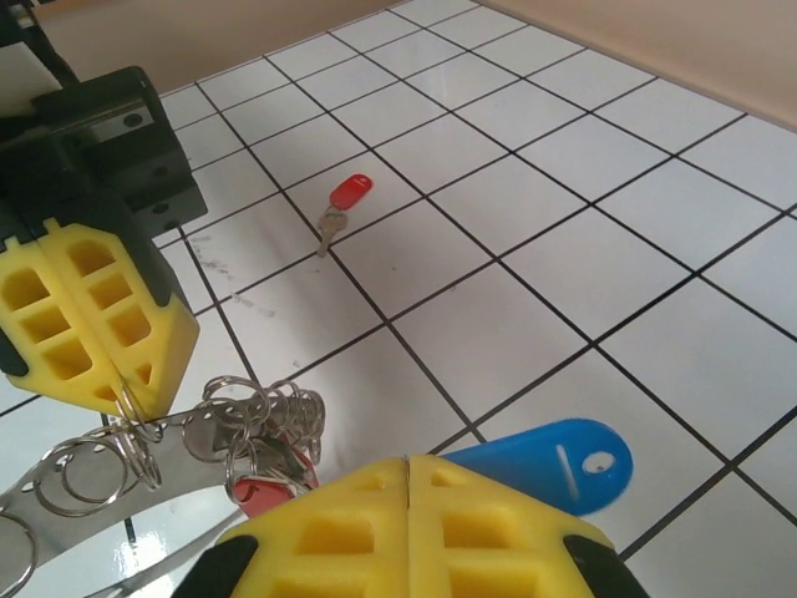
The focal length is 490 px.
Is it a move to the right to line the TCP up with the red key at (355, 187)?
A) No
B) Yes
A) No
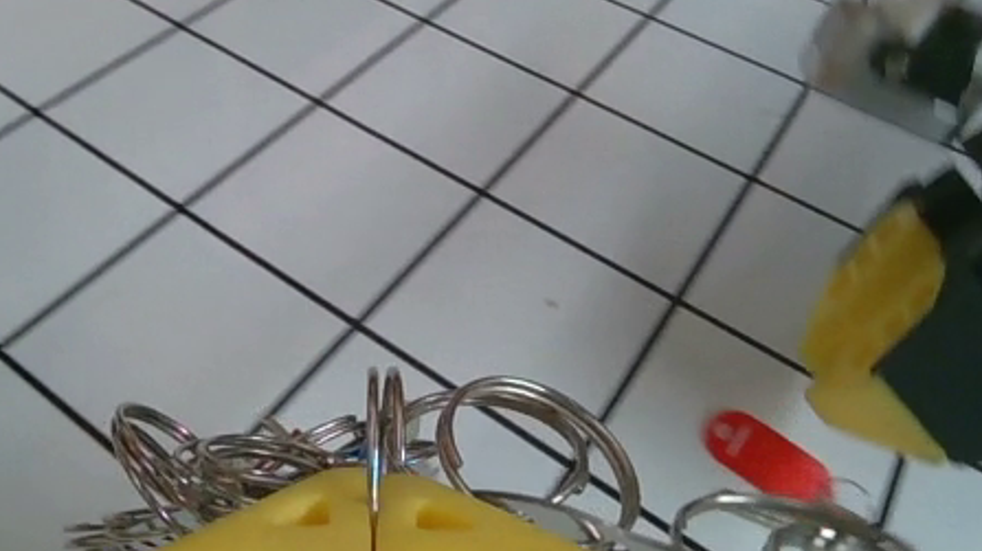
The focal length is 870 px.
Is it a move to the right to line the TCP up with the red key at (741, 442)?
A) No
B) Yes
B) Yes
